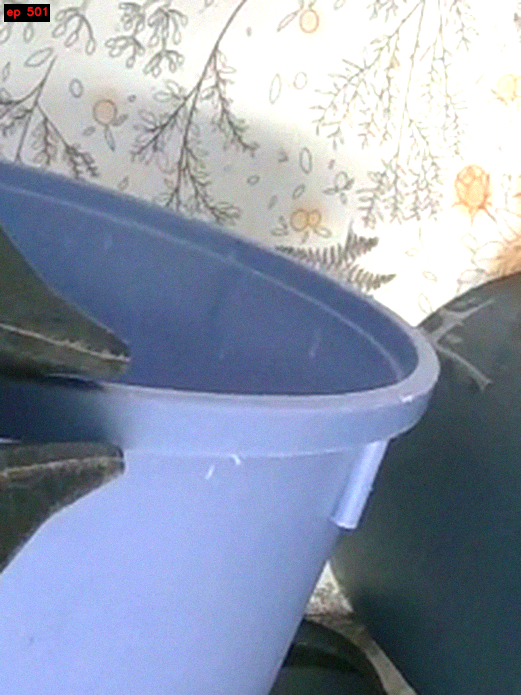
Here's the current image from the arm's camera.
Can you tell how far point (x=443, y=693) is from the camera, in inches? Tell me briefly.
14.2 inches.

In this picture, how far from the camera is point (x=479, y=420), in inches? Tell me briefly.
I'd say 14.3 inches.

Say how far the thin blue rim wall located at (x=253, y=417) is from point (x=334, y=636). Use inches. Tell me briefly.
It's about 13.4 inches.

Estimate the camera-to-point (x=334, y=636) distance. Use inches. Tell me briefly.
The depth is 18.3 inches.

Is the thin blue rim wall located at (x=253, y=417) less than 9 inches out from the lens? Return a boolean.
true

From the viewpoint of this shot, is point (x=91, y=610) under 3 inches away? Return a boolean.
false

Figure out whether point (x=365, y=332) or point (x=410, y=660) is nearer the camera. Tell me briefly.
point (x=365, y=332)

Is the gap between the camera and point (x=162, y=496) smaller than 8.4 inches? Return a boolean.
true

